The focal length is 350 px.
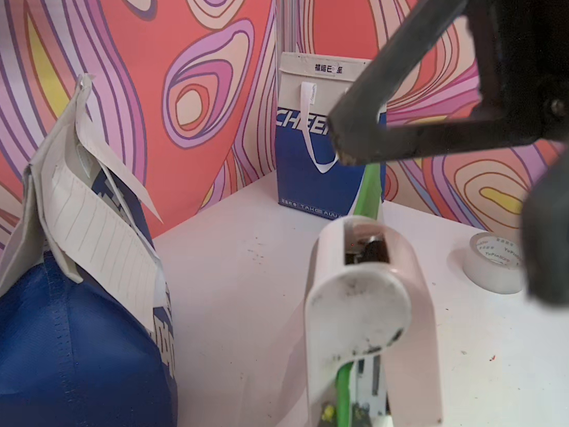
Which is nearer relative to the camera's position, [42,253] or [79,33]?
[42,253]

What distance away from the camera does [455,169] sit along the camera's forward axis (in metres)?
0.682

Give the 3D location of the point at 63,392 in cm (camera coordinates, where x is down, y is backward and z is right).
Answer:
(12.5, -28.0, -16.0)

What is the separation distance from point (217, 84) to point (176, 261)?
326mm

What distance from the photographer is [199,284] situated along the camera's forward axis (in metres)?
0.536

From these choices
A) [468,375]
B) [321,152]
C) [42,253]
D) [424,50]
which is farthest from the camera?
[321,152]

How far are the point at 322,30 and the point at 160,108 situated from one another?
369 mm

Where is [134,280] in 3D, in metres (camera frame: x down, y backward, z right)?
(0.049, -0.290, -0.113)

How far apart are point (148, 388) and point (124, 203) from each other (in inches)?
6.26

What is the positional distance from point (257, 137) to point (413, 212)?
0.390m

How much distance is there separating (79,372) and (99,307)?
47 mm

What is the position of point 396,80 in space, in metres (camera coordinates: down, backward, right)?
(-0.037, -0.103, 0.034)

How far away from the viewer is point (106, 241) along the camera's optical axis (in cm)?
26.8

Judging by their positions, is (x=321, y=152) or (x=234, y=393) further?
(x=321, y=152)

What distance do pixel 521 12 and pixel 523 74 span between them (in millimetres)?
19

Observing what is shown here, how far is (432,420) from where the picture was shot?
0.117 metres

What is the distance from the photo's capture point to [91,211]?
268 mm

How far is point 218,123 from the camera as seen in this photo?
0.727m

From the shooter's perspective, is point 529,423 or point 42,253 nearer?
point 42,253

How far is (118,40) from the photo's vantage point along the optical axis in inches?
21.56

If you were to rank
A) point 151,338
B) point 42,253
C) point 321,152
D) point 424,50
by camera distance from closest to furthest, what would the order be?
point 424,50, point 42,253, point 151,338, point 321,152

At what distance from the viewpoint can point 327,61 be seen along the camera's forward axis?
59.9 cm

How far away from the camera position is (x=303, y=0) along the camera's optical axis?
751mm
